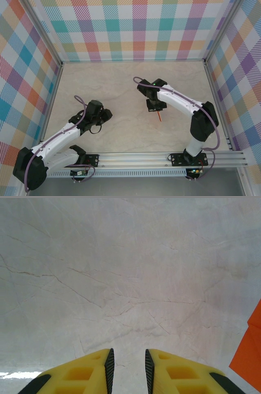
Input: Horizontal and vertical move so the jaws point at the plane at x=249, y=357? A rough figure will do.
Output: 22 cm right and 15 cm down, then it's aligned.
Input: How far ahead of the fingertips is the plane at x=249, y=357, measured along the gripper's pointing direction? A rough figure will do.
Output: Roughly 14 cm ahead of the tips.
